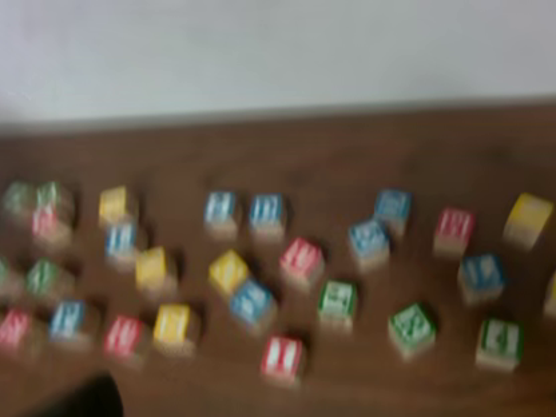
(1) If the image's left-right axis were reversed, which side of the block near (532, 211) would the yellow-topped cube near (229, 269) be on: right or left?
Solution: right
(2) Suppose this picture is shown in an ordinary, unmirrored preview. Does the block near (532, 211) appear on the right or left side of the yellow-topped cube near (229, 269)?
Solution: right
